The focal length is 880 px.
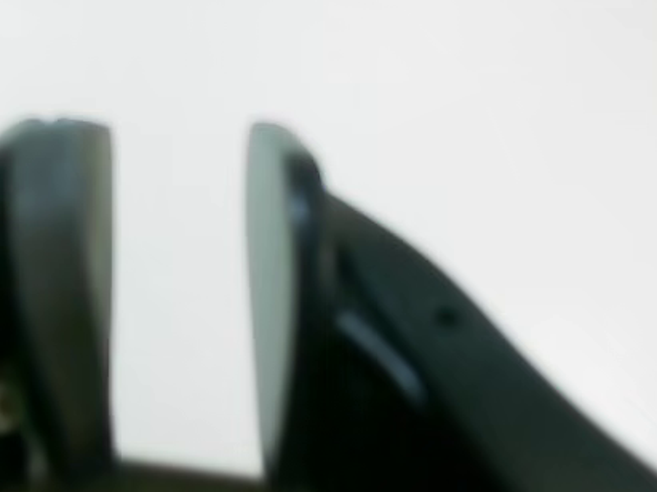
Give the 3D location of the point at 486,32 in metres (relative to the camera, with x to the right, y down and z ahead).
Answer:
(0.039, -0.054, 0.234)

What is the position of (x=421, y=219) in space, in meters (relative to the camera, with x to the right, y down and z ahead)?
(0.021, -0.006, 0.216)

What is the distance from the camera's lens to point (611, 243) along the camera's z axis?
0.230m

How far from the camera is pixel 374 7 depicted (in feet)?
0.742

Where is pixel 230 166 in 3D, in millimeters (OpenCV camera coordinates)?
(-24, -19, 206)

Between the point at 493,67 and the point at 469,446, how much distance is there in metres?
0.175

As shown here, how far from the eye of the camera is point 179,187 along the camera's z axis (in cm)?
20.1

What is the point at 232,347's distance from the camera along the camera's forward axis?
19.6cm

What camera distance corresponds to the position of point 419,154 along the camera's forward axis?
220mm

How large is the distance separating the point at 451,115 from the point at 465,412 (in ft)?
0.526

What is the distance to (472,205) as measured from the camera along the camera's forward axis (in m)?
0.221

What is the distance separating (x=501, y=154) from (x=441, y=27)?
0.117ft

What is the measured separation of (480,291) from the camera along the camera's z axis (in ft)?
0.708

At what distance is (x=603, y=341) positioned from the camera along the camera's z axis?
22.2cm

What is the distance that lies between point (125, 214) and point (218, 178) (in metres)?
0.024

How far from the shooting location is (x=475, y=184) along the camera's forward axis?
223 millimetres

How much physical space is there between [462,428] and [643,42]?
0.201 metres
